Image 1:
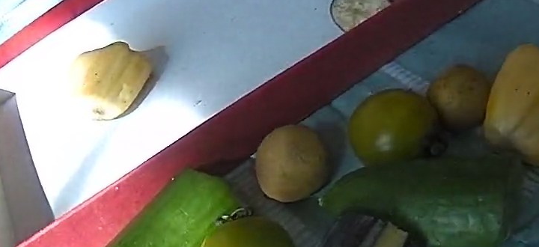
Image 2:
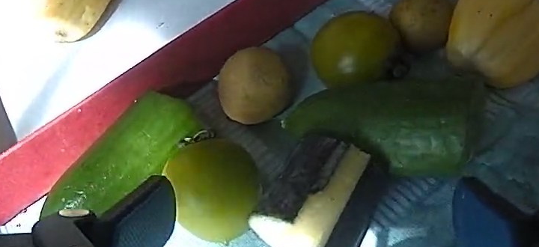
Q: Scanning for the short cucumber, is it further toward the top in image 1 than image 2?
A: No.
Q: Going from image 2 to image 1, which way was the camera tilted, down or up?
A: Up.
